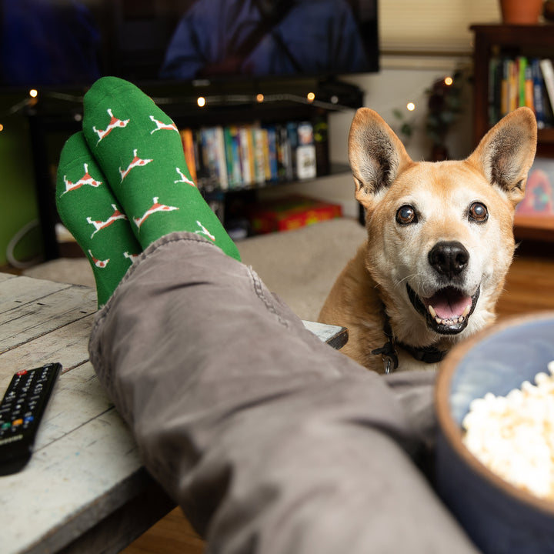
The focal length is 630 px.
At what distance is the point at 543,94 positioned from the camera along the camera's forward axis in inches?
113

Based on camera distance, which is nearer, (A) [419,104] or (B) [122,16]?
(B) [122,16]

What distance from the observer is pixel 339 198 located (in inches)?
155

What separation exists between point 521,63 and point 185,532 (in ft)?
8.30

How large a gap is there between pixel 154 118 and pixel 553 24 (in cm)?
225

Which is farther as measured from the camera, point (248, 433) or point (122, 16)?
point (122, 16)

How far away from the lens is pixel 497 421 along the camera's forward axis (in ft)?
1.74

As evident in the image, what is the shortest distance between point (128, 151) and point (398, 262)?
0.54 meters

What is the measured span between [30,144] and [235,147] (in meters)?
0.97

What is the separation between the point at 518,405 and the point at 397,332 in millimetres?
682

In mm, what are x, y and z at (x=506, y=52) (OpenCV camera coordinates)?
(1120, -1094, 3051)

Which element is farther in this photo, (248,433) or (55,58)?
(55,58)

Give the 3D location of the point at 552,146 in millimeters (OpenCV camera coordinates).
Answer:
(1307, -620, 2973)

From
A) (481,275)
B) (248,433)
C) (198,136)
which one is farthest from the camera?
(198,136)

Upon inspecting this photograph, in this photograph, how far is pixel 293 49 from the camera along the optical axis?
313 centimetres

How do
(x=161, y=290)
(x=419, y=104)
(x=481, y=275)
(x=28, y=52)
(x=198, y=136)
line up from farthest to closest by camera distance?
(x=419, y=104), (x=198, y=136), (x=28, y=52), (x=481, y=275), (x=161, y=290)

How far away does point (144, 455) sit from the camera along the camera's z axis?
1.98 feet

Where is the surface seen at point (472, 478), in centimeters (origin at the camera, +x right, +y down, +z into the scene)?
(13, 14, 42)

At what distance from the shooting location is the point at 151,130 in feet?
3.65

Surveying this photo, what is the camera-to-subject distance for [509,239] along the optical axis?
4.10ft

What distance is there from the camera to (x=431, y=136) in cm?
336

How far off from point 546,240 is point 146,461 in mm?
2745

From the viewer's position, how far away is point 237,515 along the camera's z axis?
0.45 m
